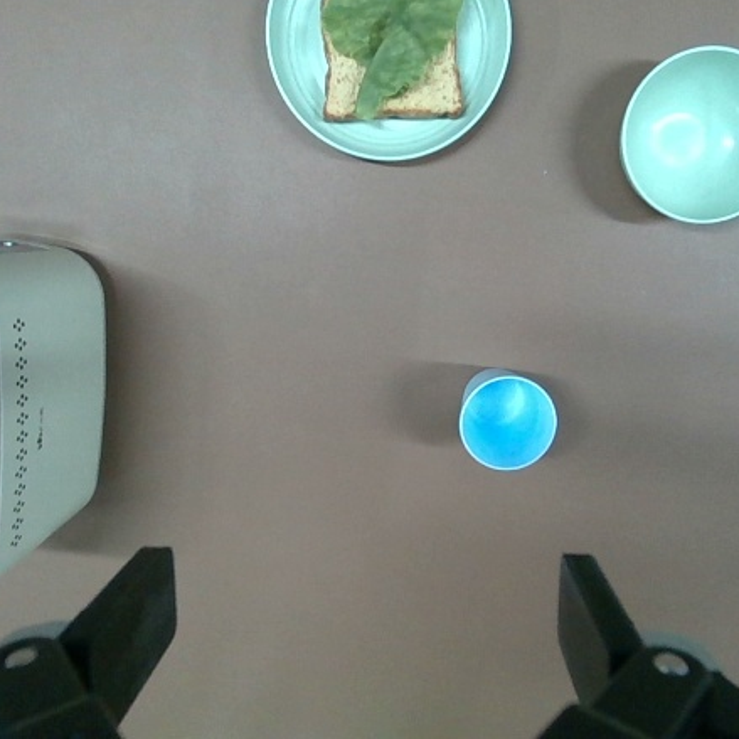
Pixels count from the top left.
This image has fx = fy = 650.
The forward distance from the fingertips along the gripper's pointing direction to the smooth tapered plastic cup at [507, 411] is 0.417 m.
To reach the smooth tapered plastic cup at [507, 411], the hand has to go right.
